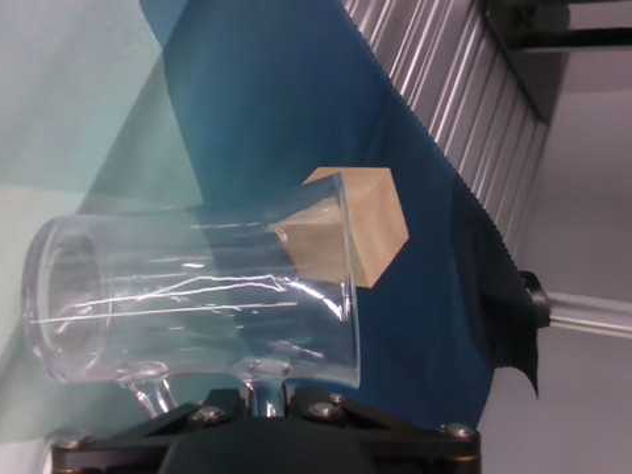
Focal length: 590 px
How far back from the lens is the surface at (541, 194)?
96.6 cm.

Answer this for the image: the surface at (470, 48) closer to the camera than the surface at (269, 145)? Reply YES or NO.
NO.

The surface at (242, 115) and the surface at (545, 352): which one is nearer to the camera?
The surface at (242, 115).

